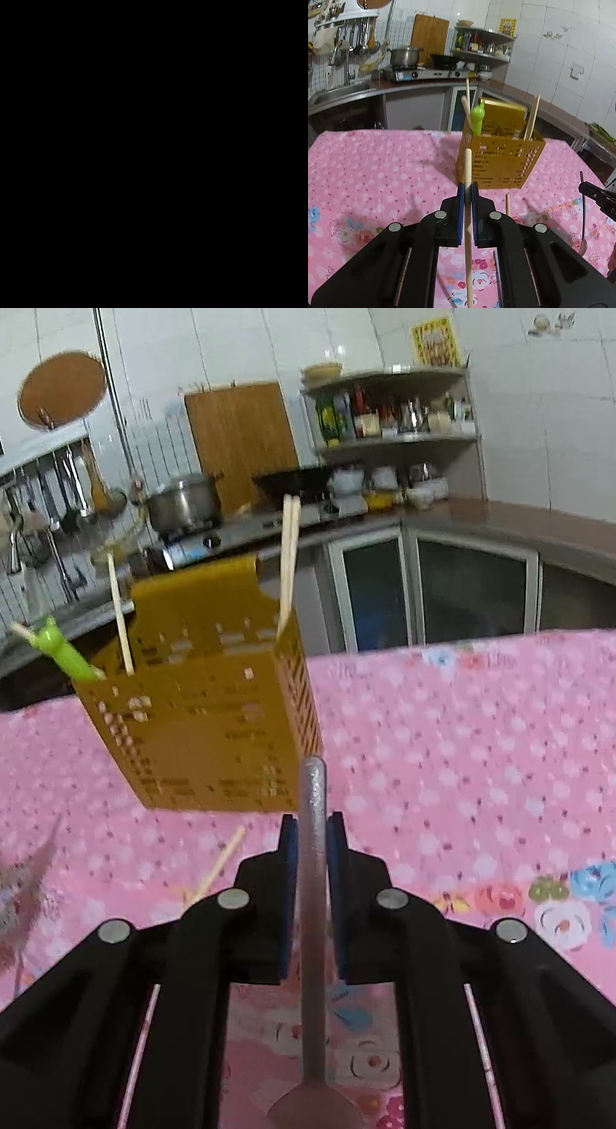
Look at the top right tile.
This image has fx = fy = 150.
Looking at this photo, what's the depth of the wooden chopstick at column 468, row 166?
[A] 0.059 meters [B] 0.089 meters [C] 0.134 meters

C

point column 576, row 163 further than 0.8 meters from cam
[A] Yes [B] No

B

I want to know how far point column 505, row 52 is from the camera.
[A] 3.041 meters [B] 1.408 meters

B

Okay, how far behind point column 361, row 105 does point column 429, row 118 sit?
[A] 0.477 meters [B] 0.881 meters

A

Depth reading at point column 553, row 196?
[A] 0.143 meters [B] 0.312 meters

B

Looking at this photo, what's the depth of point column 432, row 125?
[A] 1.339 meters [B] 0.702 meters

A

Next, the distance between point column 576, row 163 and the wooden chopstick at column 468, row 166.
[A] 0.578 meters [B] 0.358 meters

A

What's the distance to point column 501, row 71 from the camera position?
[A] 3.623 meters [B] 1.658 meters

B

